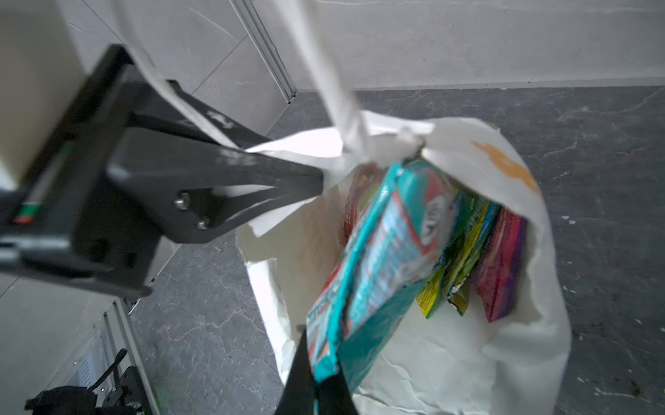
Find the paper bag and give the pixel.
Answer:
(503,341)

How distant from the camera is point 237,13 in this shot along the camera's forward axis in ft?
1.990

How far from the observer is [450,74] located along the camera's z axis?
451 millimetres

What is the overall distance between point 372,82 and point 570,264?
0.485m

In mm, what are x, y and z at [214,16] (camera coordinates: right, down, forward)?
(-256, -443, 575)

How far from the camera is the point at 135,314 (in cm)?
51.3

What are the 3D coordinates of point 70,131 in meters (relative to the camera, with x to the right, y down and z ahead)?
(-0.093, -0.027, 0.087)

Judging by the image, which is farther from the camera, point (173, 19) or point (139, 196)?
point (173, 19)

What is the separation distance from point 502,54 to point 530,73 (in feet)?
0.173

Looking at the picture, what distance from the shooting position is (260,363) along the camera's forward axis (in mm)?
333

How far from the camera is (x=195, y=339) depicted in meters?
0.407

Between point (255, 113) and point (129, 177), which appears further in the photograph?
point (255, 113)

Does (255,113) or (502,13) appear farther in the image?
(255,113)

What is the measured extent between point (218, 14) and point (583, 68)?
72.8cm

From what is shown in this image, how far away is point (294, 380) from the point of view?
6.6 centimetres

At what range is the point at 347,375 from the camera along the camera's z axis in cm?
7.7

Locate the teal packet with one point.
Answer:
(378, 251)

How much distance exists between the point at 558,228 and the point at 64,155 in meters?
0.408

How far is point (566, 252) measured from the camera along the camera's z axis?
249mm
